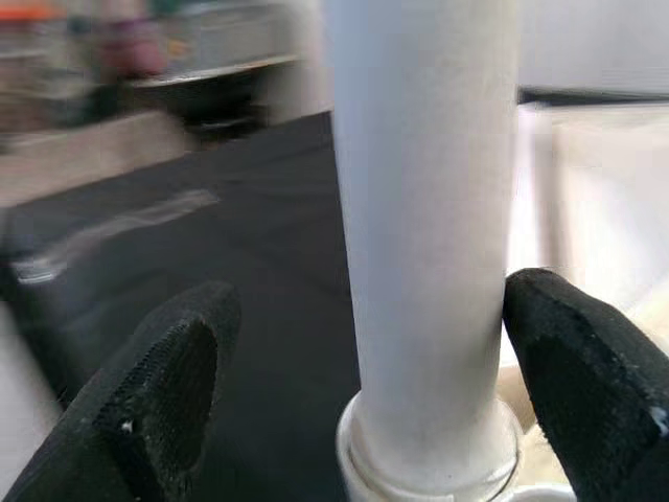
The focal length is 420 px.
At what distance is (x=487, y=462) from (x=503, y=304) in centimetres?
3.7

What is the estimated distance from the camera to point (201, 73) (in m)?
0.91

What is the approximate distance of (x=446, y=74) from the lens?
66 millimetres

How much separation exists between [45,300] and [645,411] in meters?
0.37

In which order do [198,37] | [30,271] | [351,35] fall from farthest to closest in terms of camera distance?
[198,37] → [30,271] → [351,35]

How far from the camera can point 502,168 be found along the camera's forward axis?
0.08m

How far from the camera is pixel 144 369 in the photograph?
65 mm

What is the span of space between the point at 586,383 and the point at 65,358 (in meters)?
0.29

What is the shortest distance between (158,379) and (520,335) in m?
0.07

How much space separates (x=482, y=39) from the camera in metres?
0.06

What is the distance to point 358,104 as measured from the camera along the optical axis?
0.240 ft

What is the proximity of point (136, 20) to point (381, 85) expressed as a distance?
3.652ft

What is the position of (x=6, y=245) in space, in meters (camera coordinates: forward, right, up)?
(0.413, -0.320, 0.001)

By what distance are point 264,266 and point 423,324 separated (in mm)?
269

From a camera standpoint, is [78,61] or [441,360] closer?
[441,360]

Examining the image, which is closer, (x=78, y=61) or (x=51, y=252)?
(x=51, y=252)

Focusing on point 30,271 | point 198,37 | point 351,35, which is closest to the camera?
point 351,35

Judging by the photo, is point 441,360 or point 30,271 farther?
point 30,271

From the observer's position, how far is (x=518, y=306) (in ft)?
0.28

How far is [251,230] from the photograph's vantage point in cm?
40.0

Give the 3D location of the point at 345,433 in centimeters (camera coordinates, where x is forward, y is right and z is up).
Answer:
(10.8, 0.3, -4.8)

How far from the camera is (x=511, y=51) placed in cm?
6.8

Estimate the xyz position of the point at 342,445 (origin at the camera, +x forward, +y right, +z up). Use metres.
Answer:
(0.107, 0.002, -0.050)
